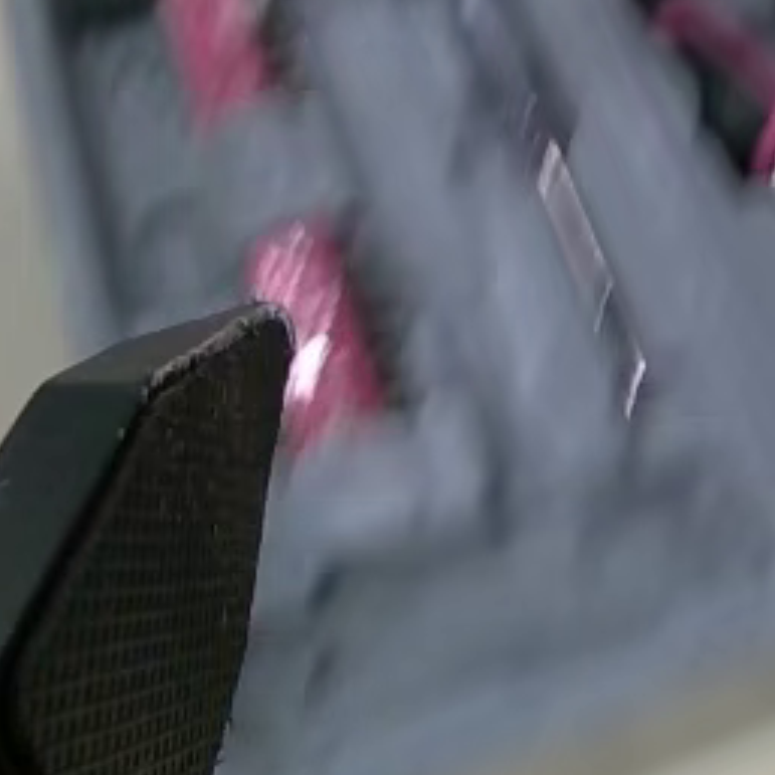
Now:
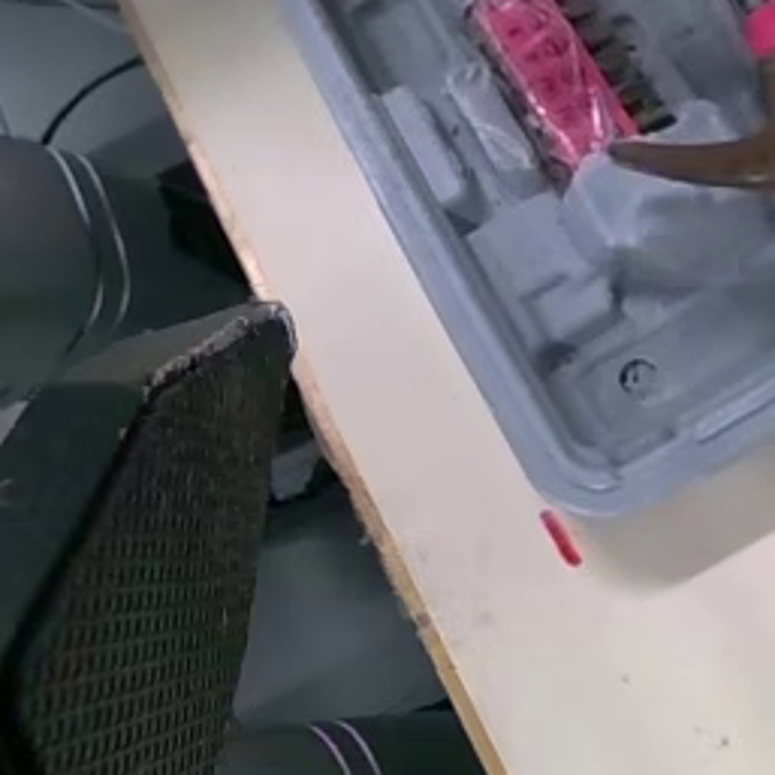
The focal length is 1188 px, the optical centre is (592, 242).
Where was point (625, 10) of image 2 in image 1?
[402, 274]
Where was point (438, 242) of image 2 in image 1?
hidden
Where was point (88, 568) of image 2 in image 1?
on the gripper
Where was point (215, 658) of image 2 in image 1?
on the gripper
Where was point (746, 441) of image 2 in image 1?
out of view
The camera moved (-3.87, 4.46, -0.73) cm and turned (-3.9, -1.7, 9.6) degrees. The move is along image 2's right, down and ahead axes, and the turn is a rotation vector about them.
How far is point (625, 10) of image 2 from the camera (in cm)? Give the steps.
In image 1: (402, 274)
Lens distortion: small
With the camera's turn undone = (402, 274) rotated by (3.9, 1.7, -9.6) degrees = (439, 222)
Shift in y = 222 - 10 = 212 px
Pixels from centre = 222 - 242 = -20 px
Depth = (focal length × move down - pixels from centre × move ahead) / shift = (1188 × 4.46 - (-20) × (-0.73)) / 212 = (5298.48 - 14.6) / 212 = 5283.88 / 212 = 24.9 cm
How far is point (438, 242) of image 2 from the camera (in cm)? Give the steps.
In image 1: hidden, so can't triangulate
Depth by eye ≈ 23.4 cm
